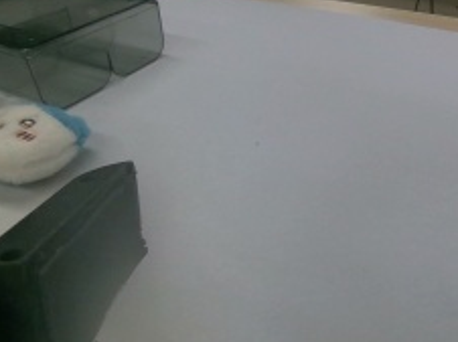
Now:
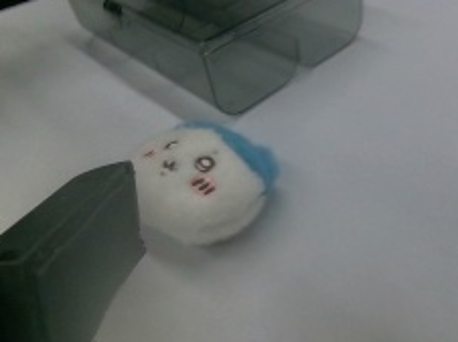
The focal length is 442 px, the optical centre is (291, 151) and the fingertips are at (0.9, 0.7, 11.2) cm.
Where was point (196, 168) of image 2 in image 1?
[21, 125]
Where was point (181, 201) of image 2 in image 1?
[8, 146]
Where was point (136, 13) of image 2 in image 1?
out of view
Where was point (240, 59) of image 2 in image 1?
[62, 73]
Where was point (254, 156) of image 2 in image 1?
[68, 120]
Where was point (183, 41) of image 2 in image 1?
[7, 50]
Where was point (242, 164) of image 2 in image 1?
[57, 122]
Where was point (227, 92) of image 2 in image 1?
[53, 94]
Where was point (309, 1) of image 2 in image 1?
[115, 23]
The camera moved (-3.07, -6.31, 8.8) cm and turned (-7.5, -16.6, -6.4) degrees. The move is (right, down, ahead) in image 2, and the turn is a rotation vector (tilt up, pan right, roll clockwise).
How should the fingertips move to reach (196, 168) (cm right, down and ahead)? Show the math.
Same point in image 1: (21, 125)
Lens distortion: small
With the camera's turn undone = (21, 125) rotated by (7.5, 16.6, 6.4) degrees = (178, 52)
Parallax in y = 52 - 168 = -116 px
Pixels from centre = 52 - 151 = -99 px
Depth = (focal length * move down - pixels from centre * move ahead) / parallax = (442 * (-6.31) - (-99) * 8.8) / (-116) = (-2789.02 - (-871.2)) / (-116) = -1917.82 / (-116) = 16.5 cm
Right of the camera = (x - centre x) * depth / focal length = (196 - 291) * 16.5 / 442 = -3.5 cm
Down from the camera = (y - centre y) * depth / focal length = (168 - 151) * 16.5 / 442 = 0.6 cm
From the fingertips = (right, down, depth) - fingertips = (-3.5, 0.6, 16.5) - (0.9, 0.7, 11.2) = (-4.4, -0.1, 5.3) cm
Between the fingers? no
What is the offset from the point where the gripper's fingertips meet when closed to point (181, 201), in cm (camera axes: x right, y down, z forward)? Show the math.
Same point in image 1: (8, 146)
Lens distortion: small
With the camera's turn undone = (8, 146) rotated by (7.5, 16.6, 6.4) degrees = (166, 70)
Parallax in y = 70 - 201 = -131 px
Pixels from centre = 70 - 151 = -81 px
Depth = (focal length * move down - pixels from centre * move ahead) / parallax = (442 * (-6.31) - (-81) * 8.8) / (-131) = (-2789.02 - (-712.8)) / (-131) = -2076.22 / (-131) = 15.8 cm
Right of the camera = (x - centre x) * depth / focal length = (181 - 291) * 15.8 / 442 = -3.9 cm
Down from the camera = (y - centre y) * depth / focal length = (201 - 151) * 15.8 / 442 = 1.8 cm
From the fingertips = (right, down, depth) - fingertips = (-3.9, 1.8, 15.8) - (0.9, 0.7, 11.2) = (-4.8, 1.1, 4.6) cm
Between the fingers? no
